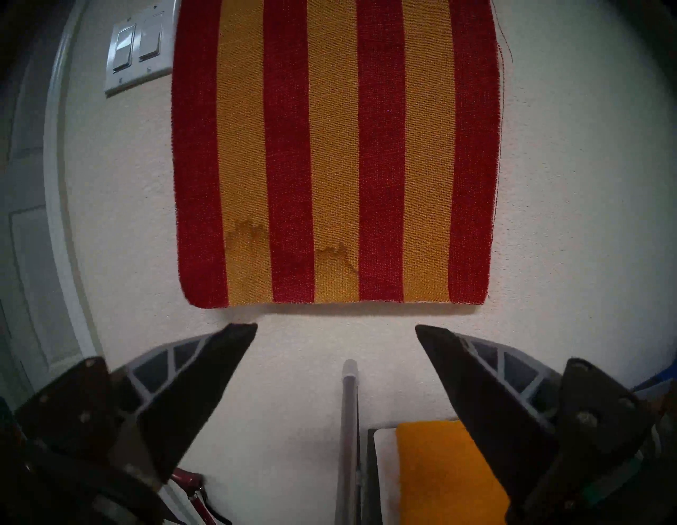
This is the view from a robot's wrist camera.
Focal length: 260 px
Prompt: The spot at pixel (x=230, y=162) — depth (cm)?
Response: 25.8 cm

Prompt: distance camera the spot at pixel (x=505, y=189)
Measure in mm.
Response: 258 mm

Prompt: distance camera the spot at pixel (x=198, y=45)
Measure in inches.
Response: 8.9 in

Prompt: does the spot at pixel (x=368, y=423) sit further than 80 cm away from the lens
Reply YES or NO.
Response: NO

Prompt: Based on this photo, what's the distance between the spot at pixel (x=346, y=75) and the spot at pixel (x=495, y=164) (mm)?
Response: 174 mm

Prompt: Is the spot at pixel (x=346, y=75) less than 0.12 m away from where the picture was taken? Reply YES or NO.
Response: NO

